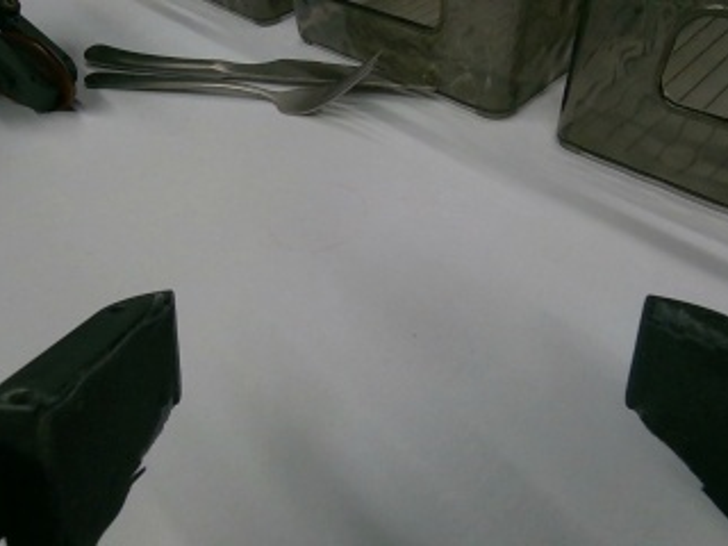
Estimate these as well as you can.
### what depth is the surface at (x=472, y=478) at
12.4 cm

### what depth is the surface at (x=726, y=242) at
16.3 cm

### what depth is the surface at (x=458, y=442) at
13.0 cm

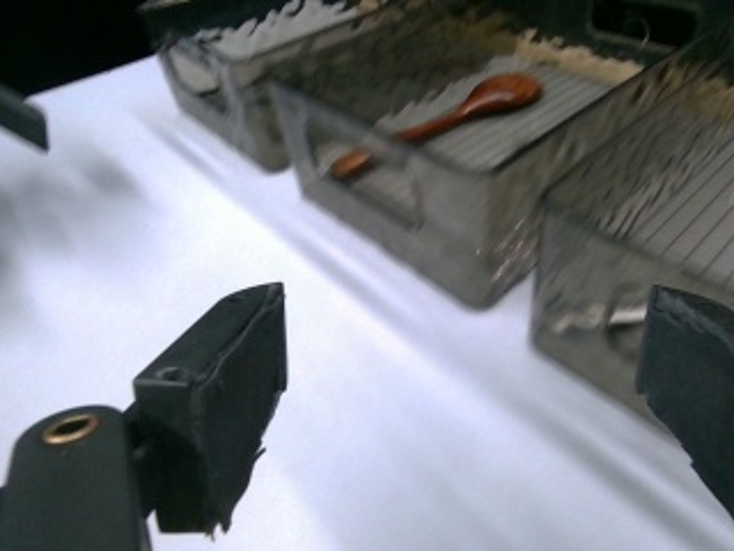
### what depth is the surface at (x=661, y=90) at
21.4 cm

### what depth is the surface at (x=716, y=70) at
22.6 cm

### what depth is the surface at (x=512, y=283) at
22.9 cm

